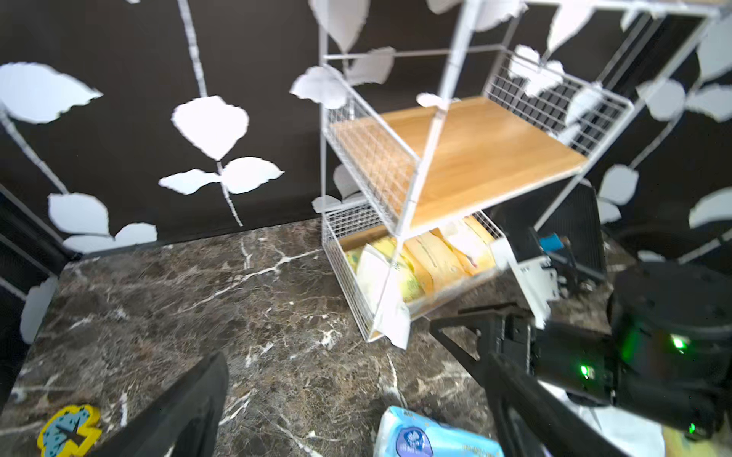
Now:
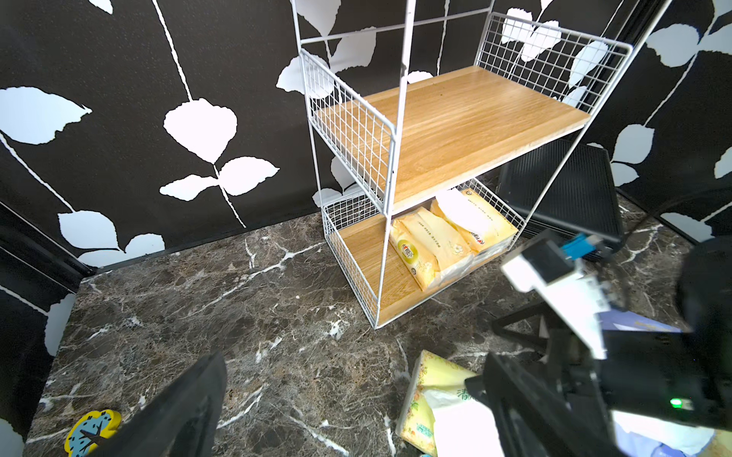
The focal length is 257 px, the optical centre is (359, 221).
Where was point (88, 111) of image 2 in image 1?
[97, 95]
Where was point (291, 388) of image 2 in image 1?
[280, 396]
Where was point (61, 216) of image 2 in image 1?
[52, 197]
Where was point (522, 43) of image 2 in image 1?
[526, 81]
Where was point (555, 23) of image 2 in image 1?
[559, 66]
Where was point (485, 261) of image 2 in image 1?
[476, 284]
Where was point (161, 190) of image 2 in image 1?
[161, 181]
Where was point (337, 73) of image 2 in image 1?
[355, 88]
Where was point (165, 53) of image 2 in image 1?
[184, 48]
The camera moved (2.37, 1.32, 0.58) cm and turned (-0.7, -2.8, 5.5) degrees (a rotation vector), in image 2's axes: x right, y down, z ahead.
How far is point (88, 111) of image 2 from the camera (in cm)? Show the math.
Match in image 1: (97, 95)
Lens distortion: small, but non-square pixels can throw off triangulation
Depth ≈ 33.5 cm
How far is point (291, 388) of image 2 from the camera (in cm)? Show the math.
Match in image 1: (280, 396)
Lens distortion: small, but non-square pixels can throw off triangulation
Depth ≈ 35.1 cm
